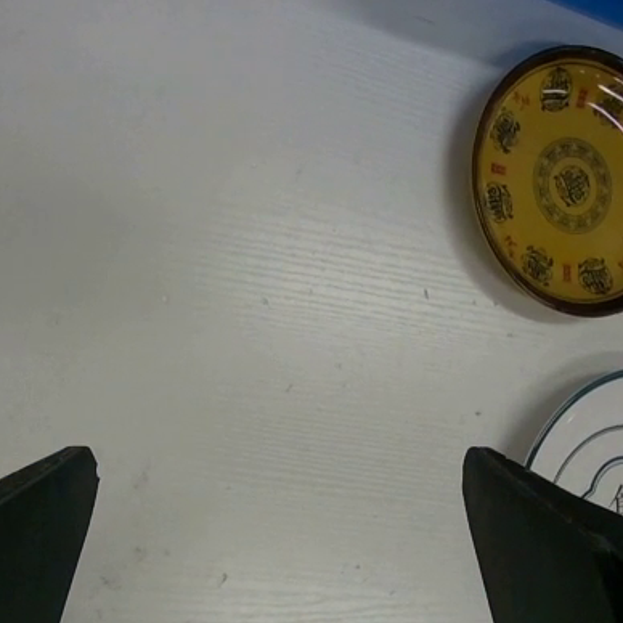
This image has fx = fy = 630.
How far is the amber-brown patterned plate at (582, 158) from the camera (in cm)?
36.3
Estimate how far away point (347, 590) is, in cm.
33.0
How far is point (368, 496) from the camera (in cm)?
33.2
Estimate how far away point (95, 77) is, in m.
0.289
